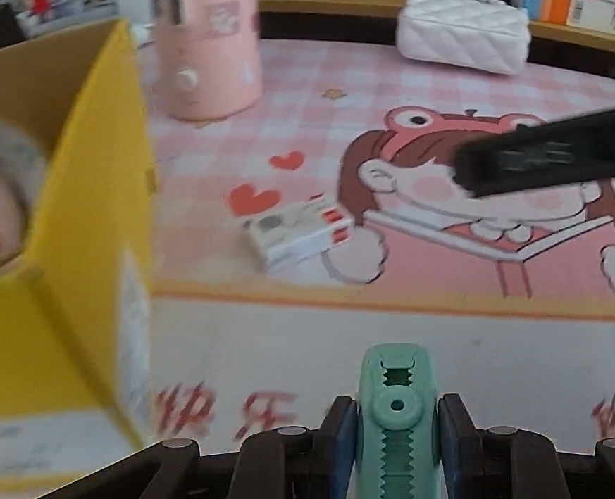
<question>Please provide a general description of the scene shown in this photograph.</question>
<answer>The photograph shows a tabletop covered with a pink and white mat bearing a cartoon girl, hearts and red Chinese characters. Several objects rest on it, including an open yellow box, a small white box, a pink cylindrical object and a white quilted item. Black gripper parts and a mint-green piece appear at the bottom edge.</answer>
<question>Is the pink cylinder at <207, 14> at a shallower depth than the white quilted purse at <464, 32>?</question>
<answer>yep</answer>
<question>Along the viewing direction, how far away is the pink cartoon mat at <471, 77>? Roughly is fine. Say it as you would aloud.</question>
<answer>forty-six centimetres</answer>
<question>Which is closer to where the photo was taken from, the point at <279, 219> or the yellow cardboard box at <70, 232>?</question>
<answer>the yellow cardboard box at <70, 232></answer>
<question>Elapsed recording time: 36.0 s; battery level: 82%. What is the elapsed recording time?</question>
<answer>The elapsed recording time is 36.0 s.</answer>
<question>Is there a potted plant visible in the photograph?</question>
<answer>No, there is no potted plant visible in the photograph.</answer>
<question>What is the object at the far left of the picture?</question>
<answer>It is an open yellow box.</answer>
